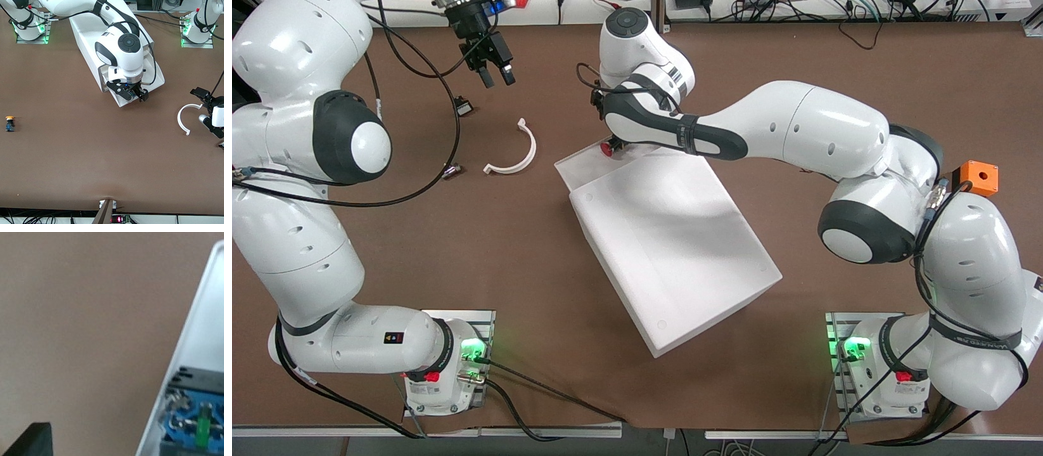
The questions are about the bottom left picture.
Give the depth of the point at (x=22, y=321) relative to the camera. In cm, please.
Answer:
~37.5 cm
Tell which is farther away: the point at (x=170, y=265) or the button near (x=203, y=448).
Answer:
the point at (x=170, y=265)
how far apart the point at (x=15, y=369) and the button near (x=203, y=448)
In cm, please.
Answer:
~26.7 cm
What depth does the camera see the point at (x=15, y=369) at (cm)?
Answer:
~39.1 cm
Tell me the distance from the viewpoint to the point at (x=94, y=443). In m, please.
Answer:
~0.384 m
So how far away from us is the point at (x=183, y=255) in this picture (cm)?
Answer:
~30.9 cm
